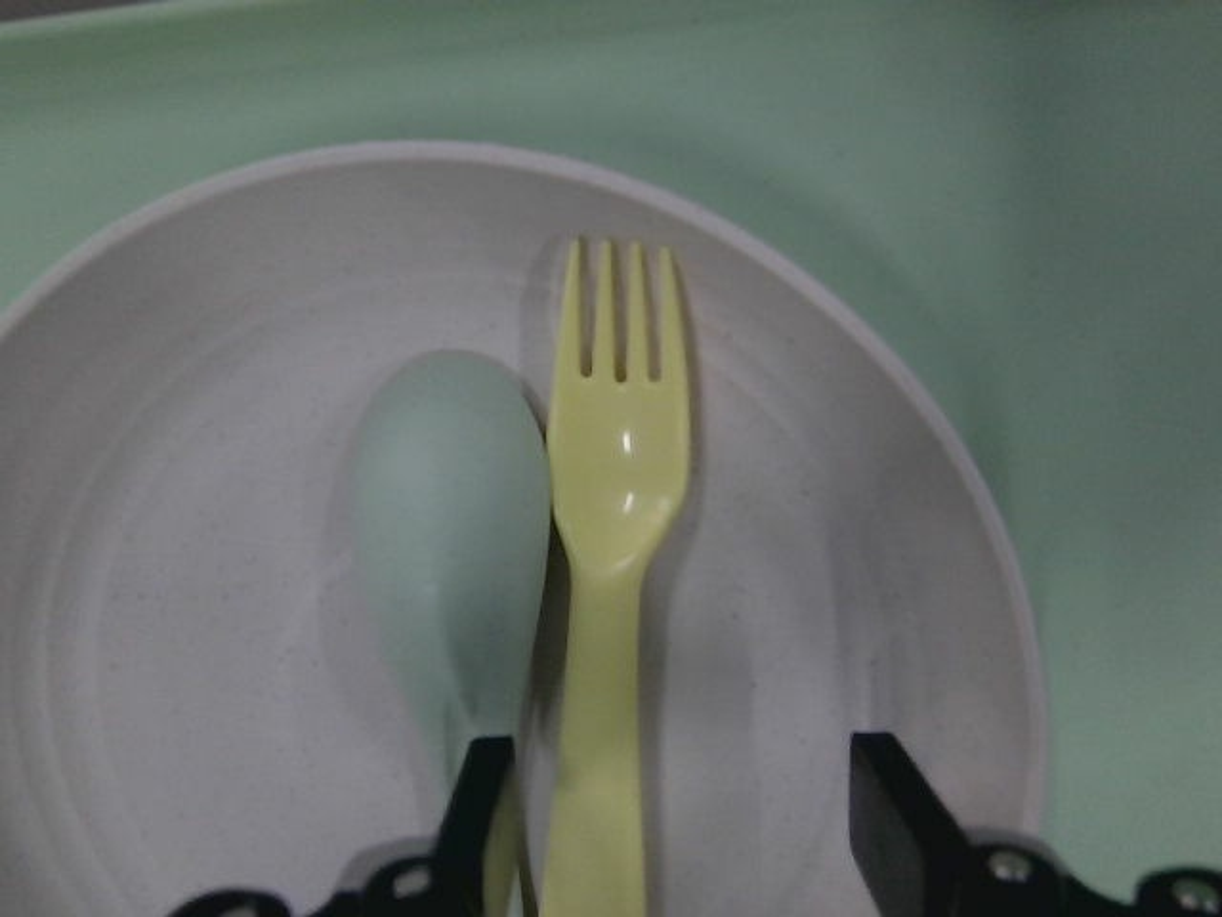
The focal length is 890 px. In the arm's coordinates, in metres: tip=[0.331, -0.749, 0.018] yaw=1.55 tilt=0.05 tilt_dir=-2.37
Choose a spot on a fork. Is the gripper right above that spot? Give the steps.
Fork: at (621, 411)
Going straight down, the gripper lands at: (678, 750)
Error right in the image ≈ -0.009 m
Error up in the image ≈ 0.068 m
Image right, in the arm's axes = (cos(yaw), sin(yaw)) = (cos(1.55), sin(1.55)) = (0.021, 1.000)
Image up, in the arm's axes = (-sin(yaw), cos(yaw)) = (-1.000, 0.021)
Move = error right · image right + error up · image up = -0.009 · (0.021, 1.000) + 0.068 · (-1.000, 0.021) = (-0.068, -0.008) m
New position = tip + move = (0.331, -0.749) + (-0.068, -0.008) = (0.263, -0.757) m
Length of the move = √((-0.068)² + (-0.008)²) = 0.068 m
Lined up (within 0.02 m)? 0.068 ≥ 0.02, so no
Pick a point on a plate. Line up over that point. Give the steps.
Plate: at (205, 721)
Going straight down, the gripper lands at: (678, 750)
Error right in the image ≈ -0.094 m
Error up in the image ≈ 0.008 m
Image right, in the arm's axes = (cos(yaw), sin(yaw)) = (cos(1.55), sin(1.55)) = (0.021, 1.000)
Image up, in the arm's axes = (-sin(yaw), cos(yaw)) = (-1.000, 0.021)
Move = error right · image right + error up · image up = -0.094 · (0.021, 1.000) + 0.008 · (-1.000, 0.021) = (-0.010, -0.094) m
New position = tip + move = (0.331, -0.749) + (-0.010, -0.094) = (0.321, -0.843) m
Length of the move = √((-0.010)² + (-0.094)²) = 0.095 m
Already lined up (within 0.02 m)? 0.095 ≥ 0.02, so no
